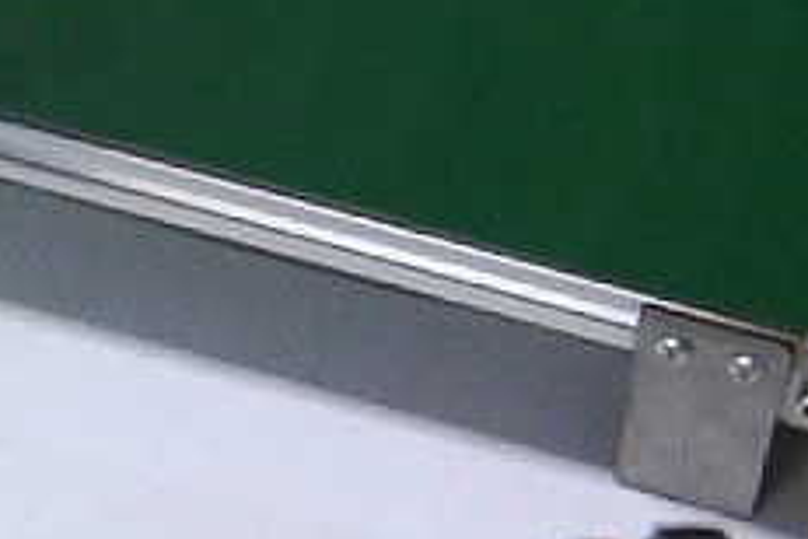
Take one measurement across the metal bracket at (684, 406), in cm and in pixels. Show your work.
True size ≈ 3.2 cm
Edges: (631, 393), (774, 429)
Size in pixels = sqrt((774 - 631)^2 + (429 - 393)^2) = 147 px
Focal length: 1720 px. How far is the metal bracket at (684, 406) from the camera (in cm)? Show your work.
Distance = focal length * true size / size in pixels = 1720 * 3.2 / 147 = 37.4 cm
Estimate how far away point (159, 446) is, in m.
0.403
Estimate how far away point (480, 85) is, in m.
0.388
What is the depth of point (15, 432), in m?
0.403
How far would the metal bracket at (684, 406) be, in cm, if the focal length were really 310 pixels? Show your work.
Distance = focal length * true size / size in pixels = 310 * 3.2 / 147 = 6.7 cm
